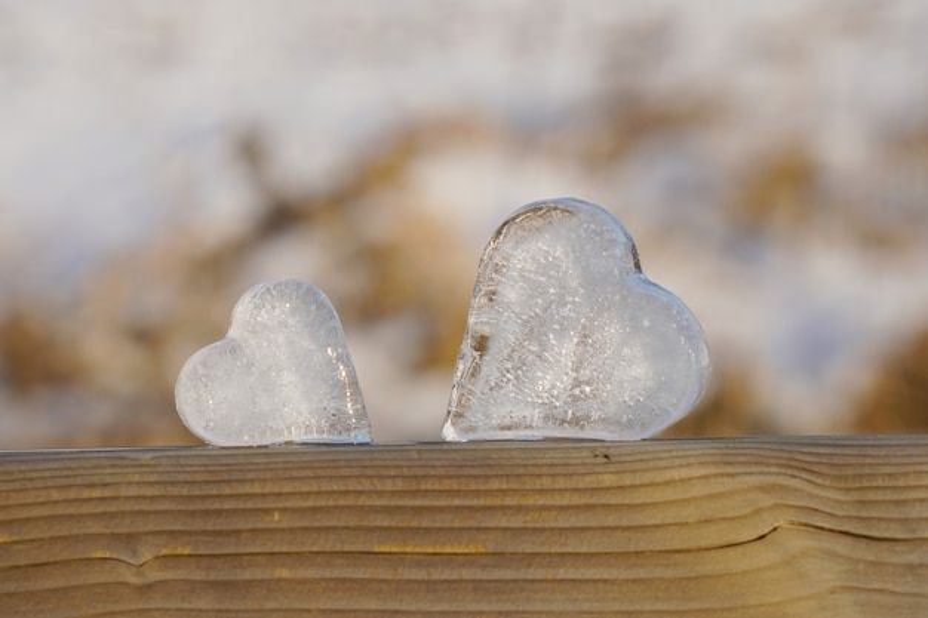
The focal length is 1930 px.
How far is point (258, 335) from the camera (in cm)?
36.1
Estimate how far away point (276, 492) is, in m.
0.299
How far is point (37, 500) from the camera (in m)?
0.298
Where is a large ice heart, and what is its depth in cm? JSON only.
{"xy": [572, 335], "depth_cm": 34.0}
